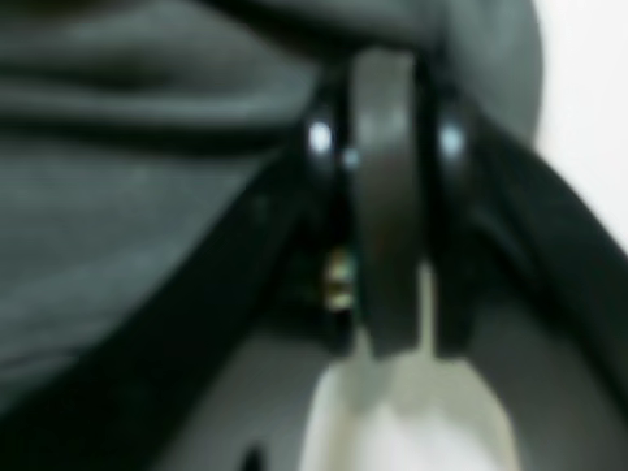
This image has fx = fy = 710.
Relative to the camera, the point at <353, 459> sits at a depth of 12.5 cm.
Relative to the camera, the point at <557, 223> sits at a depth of 7.9 cm.
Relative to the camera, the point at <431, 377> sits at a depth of 12.3 cm.
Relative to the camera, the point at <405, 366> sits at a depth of 12.3 cm.
